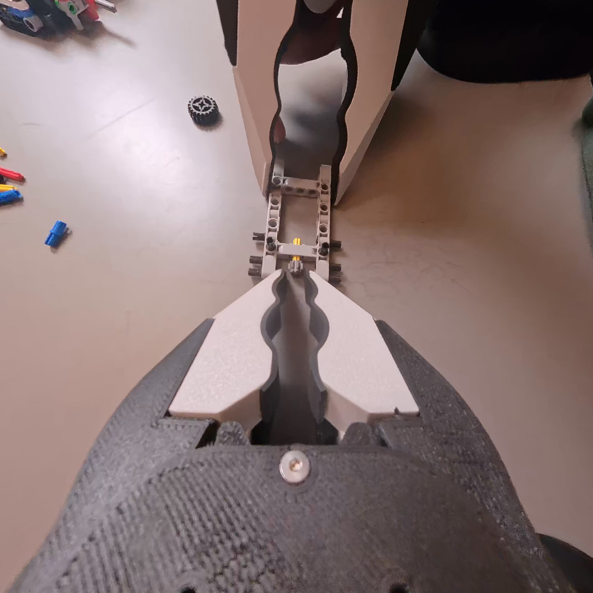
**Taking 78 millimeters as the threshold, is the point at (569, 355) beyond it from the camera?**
Yes

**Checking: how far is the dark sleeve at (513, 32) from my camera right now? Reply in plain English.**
207 millimeters from the camera.

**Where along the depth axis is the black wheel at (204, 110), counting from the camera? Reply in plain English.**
About 177 millimeters from the camera.

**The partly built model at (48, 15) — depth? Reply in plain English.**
183 millimeters or so.

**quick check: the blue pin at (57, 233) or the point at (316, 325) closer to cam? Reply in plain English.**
That's the point at (316, 325).

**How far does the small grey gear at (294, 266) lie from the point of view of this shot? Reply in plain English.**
It's about 151 millimeters away.

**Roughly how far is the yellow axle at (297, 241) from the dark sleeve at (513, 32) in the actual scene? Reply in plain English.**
approx 263 millimeters

